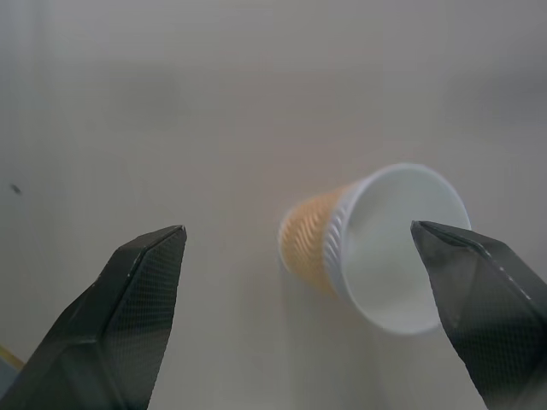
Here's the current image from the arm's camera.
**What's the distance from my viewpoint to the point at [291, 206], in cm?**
22.1

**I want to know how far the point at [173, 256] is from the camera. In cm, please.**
9.1

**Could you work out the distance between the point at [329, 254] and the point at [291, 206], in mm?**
82

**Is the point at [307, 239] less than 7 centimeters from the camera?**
Nope

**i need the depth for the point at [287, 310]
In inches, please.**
8.7

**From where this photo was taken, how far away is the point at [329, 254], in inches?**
5.6

